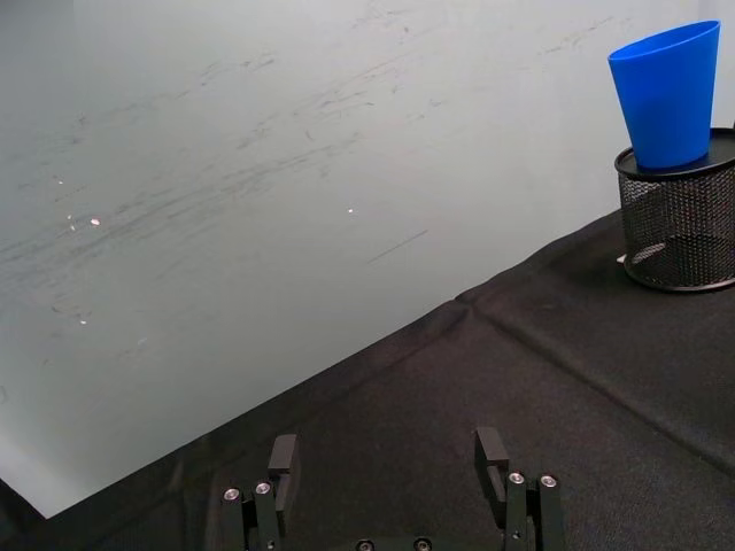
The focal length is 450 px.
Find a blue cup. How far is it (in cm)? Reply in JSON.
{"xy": [662, 71], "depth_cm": 28.4}
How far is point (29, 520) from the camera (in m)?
0.56
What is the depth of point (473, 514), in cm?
25.1
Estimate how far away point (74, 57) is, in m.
0.53
